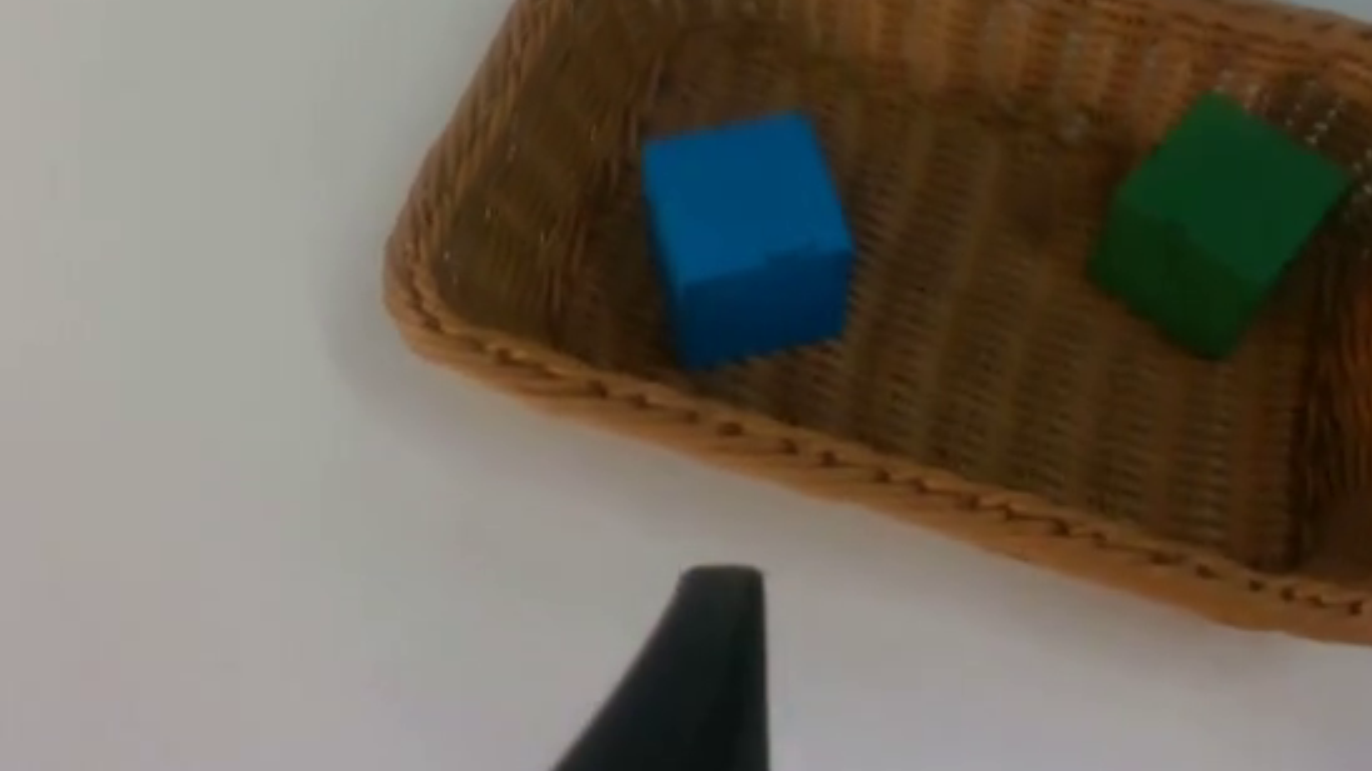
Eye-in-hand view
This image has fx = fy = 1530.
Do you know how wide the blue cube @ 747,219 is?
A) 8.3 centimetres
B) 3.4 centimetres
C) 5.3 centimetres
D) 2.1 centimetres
C)
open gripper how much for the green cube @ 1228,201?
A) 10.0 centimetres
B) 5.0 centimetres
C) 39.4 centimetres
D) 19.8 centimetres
B)
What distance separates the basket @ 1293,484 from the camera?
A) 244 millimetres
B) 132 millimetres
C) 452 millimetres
C)
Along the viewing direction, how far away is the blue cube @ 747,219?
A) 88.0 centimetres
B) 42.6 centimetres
B)
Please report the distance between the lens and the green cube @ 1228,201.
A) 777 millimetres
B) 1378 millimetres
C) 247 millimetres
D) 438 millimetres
D)
